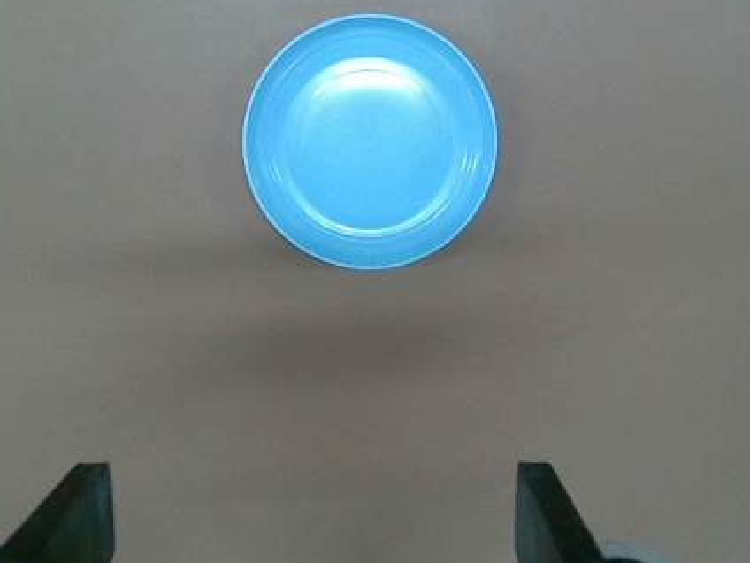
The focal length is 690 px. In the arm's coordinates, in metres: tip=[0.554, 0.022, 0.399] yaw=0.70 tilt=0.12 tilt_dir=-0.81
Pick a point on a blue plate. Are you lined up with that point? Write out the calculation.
Blue plate: at (372, 114)
Spot straight below the gripper: (342, 195)
Offset right in the image ~ 0.024 m
Offset up in the image ~ 0.065 m
Image right, in the arm's axes = (cos(yaw), sin(yaw)) = (cos(0.70), sin(0.70)) = (0.765, 0.644)
Image up, in the arm's axes = (-sin(yaw), cos(yaw)) = (-0.644, 0.765)
Move = offset right * image right + offset up * image up = 0.024 * (0.765, 0.644) + 0.065 * (-0.644, 0.765) = (-0.024, 0.065) m
New position = tip + move = (0.554, 0.022) + (-0.024, 0.065) = (0.530, 0.087) m
Length of the move = sqrt((-0.024)**2 + 0.065**2) = 0.069 m
Lined up (within 0.02 m)? 0.069 >= 0.02, so no
